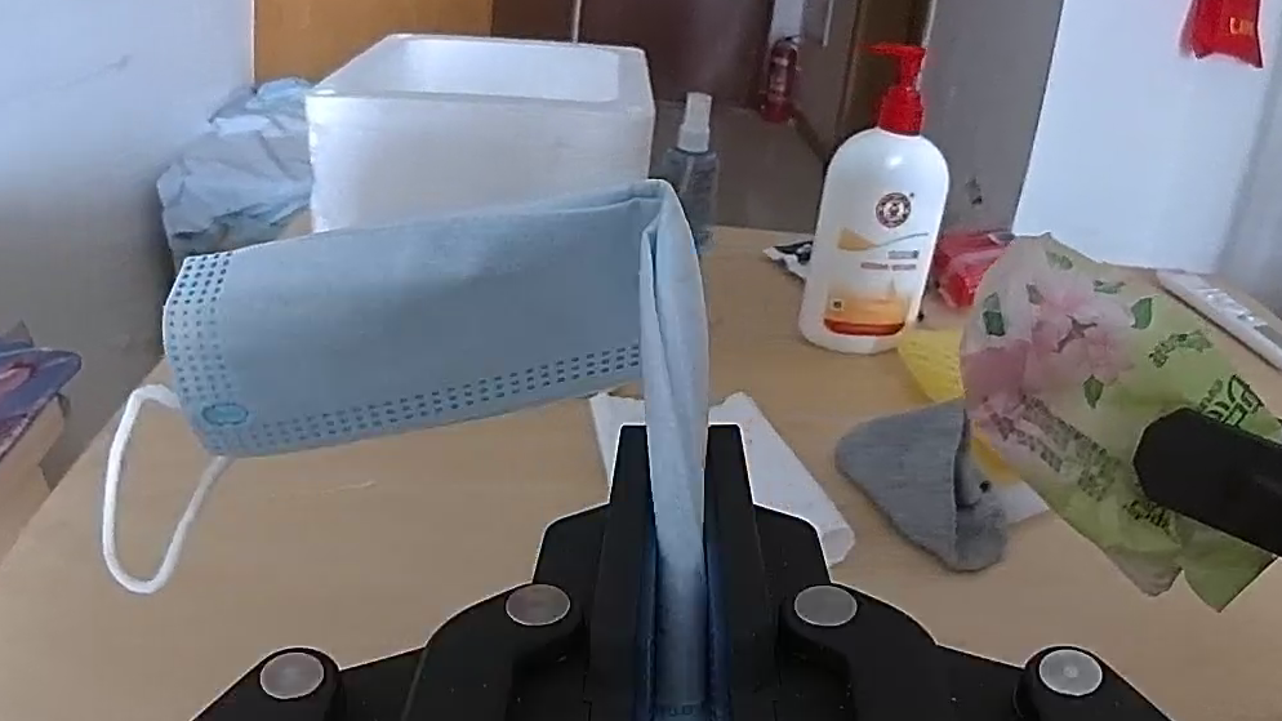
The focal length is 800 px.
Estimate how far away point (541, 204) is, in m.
0.121
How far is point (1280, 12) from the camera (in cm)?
158.2
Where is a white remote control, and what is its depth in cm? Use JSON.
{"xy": [1267, 338], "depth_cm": 55.1}
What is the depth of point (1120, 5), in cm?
158.6
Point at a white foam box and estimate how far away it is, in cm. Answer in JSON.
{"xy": [436, 123], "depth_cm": 36.1}
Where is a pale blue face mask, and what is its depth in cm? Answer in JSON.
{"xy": [329, 338], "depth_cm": 11.6}
